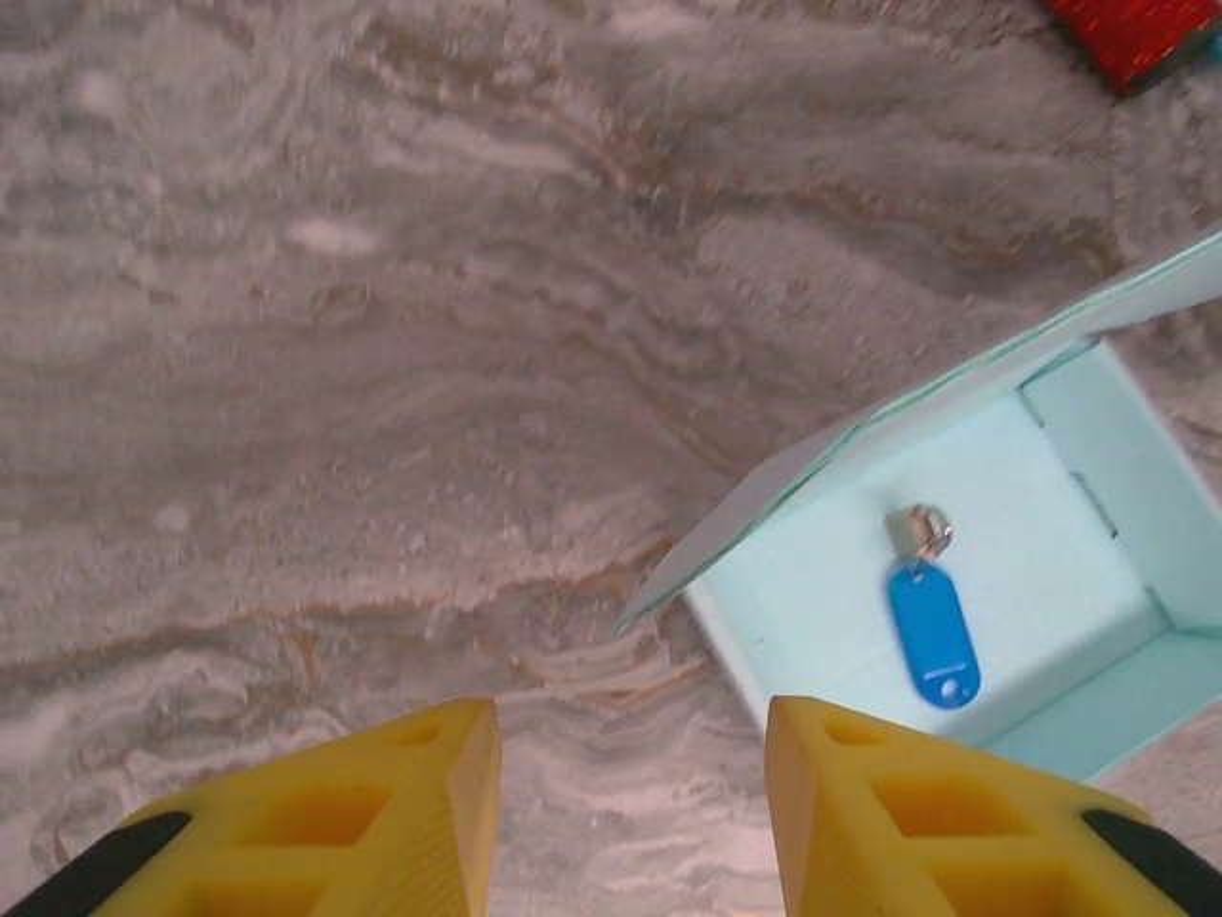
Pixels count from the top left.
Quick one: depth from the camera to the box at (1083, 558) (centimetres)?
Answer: 26.1 cm
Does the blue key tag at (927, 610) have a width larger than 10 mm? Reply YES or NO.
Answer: YES
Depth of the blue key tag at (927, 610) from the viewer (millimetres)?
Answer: 248 mm
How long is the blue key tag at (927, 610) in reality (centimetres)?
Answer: 4.9 cm
